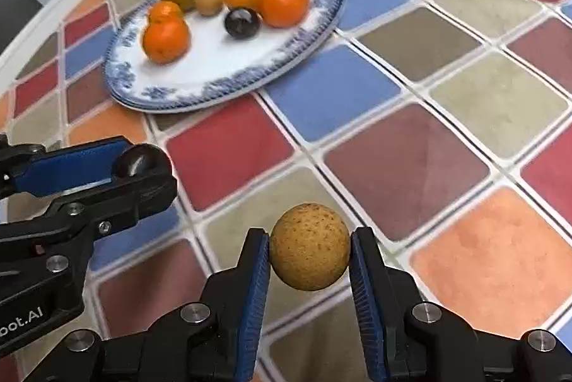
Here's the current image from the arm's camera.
If a sensor reports each object's distance from the lens in meters, which reading would be lower, the smaller smooth orange fruit at (164, 40) or the tan fruit at (308, 242)?
A: the tan fruit
B: the smaller smooth orange fruit
-> A
To drag the smaller smooth orange fruit at (164, 40) away from the centre of the photo, which way should it be pulled, right or left?
A: left
B: right
-> A
Split the photo with one vertical cut so the tan fruit at (308, 242) and the smaller smooth orange fruit at (164, 40) land in different parts: is the tan fruit at (308, 242) in the left or right part?
A: left
B: right
-> B
Turn the image a quarter turn anticlockwise: which of the tan fruit at (308, 242) or the dark fruit at (241, 23) is then nearer the left-hand edge?
A: the tan fruit
B: the dark fruit
-> B
